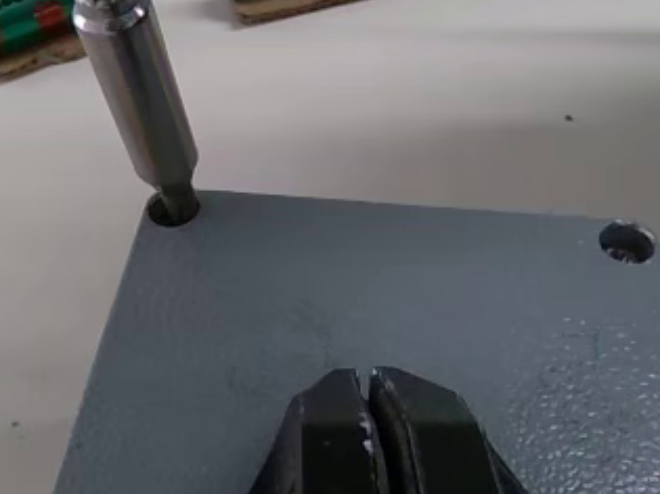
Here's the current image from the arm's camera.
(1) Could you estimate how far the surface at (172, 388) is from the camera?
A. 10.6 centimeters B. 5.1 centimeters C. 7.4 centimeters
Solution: A. 10.6 centimeters
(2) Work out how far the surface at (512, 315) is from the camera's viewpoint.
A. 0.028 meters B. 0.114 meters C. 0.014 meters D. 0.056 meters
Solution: B. 0.114 meters
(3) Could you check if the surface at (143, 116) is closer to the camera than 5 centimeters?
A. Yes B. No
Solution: B. No
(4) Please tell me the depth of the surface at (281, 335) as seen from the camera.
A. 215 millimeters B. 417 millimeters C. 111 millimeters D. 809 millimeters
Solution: C. 111 millimeters
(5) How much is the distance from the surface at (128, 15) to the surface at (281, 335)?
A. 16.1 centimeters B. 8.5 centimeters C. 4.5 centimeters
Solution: C. 4.5 centimeters
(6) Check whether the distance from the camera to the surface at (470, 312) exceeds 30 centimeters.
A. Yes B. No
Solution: B. No
